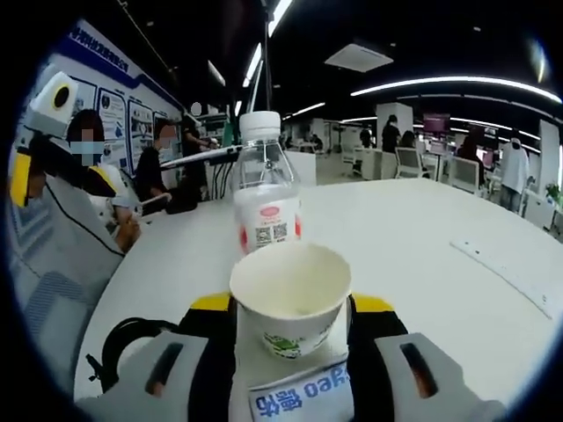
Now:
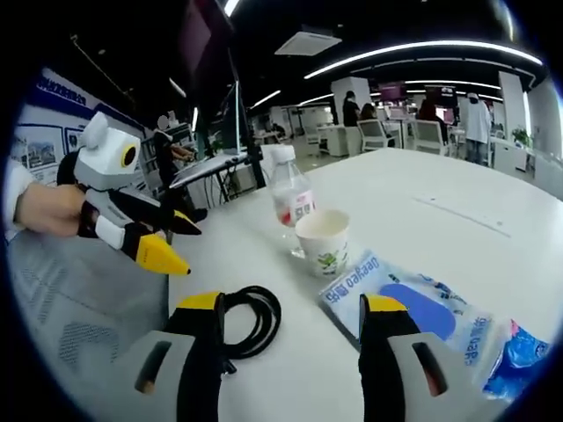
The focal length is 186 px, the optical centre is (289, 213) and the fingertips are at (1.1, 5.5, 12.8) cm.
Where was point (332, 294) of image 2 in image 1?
[269, 401]
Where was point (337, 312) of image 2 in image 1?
out of view
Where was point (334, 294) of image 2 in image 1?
[272, 402]
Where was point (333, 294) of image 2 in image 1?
[270, 403]
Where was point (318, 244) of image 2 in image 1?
[266, 321]
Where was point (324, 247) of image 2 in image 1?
[276, 327]
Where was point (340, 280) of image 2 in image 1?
[295, 381]
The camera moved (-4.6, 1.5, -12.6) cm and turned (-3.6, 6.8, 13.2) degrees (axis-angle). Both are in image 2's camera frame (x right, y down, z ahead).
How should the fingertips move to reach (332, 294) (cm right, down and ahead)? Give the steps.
Match in image 1: (269, 401)
Lens distortion: too large to triangulate
Estimated depth ≈ 20.1 cm
Right of the camera ≈ 5.1 cm
Down from the camera ≈ 9.5 cm
From the fingertips = (right, down, depth) - fingertips = (5.1, 9.5, 20.1) - (1.1, 5.5, 12.8) = (4.0, 4.0, 7.3) cm
If I closed now, would that point be between the fingertips? no
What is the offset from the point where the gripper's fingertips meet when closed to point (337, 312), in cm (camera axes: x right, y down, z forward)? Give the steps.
Match in image 1: out of view, so can't triangulate
Estimated depth ≈ 18.1 cm
Right of the camera ≈ 5.3 cm
Down from the camera ≈ 11.0 cm
From the fingertips = (right, down, depth) - fingertips = (5.3, 11.0, 18.1) - (1.1, 5.5, 12.8) = (4.2, 5.5, 5.3) cm
If I closed now, would that point be between the fingertips? no
